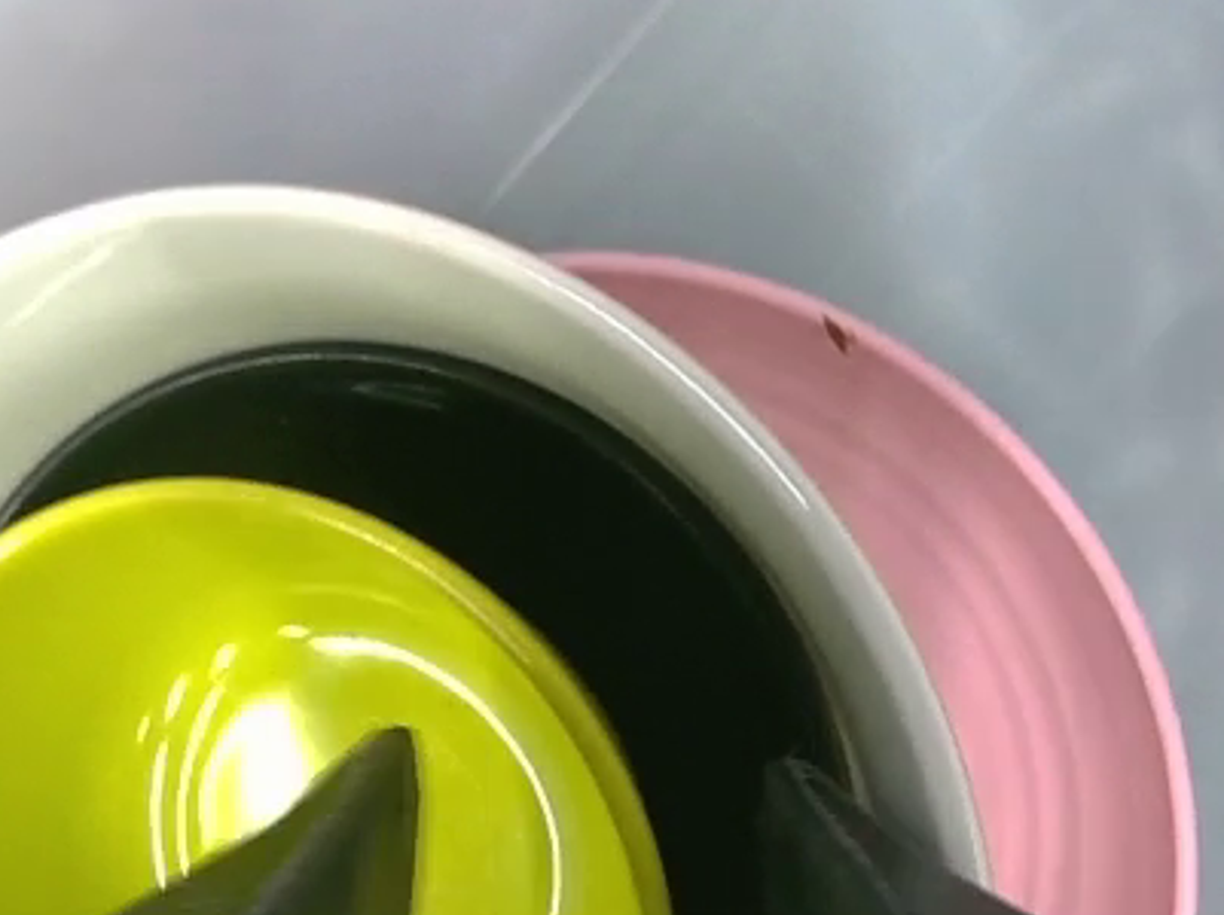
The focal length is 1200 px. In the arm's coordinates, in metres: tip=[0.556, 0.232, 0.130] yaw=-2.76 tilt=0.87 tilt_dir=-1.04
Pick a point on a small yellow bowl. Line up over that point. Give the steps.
Small yellow bowl: pixel (138, 672)
Where the gripper would land: (589, 781)
Offset right in the image ≈ -0.060 m
Offset up in the image ≈ 0.014 m
Image right, in the arm's axes = (cos(yaw), sin(yaw)) = (cos(-2.76), sin(-2.76)) = (-0.928, -0.372)
Image up, in the arm's axes = (-sin(yaw), cos(yaw)) = (0.372, -0.928)
Move = offset right × image right + offset up × image up = -0.060 × (-0.928, -0.372) + 0.014 × (0.372, -0.928) = (0.061, 0.009) m
New position = tip + move = (0.556, 0.232) + (0.061, 0.009) = (0.617, 0.241) m
Length of the move = √(0.061² + 0.009²) = 0.062 m
Lined up to begin with (within 0.02 m)? 0.062 ≥ 0.02, so no
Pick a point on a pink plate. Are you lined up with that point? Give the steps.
Pink plate: pixel (1014, 602)
Where the gripper would land: (589, 781)
Offset right in the image ≈ 0.060 m
Offset up in the image ≈ 0.023 m
Image right, in the arm's axes = (cos(yaw), sin(yaw)) = (cos(-2.76), sin(-2.76)) = (-0.928, -0.372)
Image up, in the arm's axes = (-sin(yaw), cos(yaw)) = (0.372, -0.928)
Move = offset right × image right + offset up × image up = 0.060 × (-0.928, -0.372) + 0.023 × (0.372, -0.928) = (-0.047, -0.044) m
New position = tip + move = (0.556, 0.232) + (-0.047, -0.044) = (0.509, 0.188) m
Length of the move = √((-0.047)² + (-0.044)²) = 0.064 m
Lined up (within 0.02 m)? 0.064 ≥ 0.02, so no
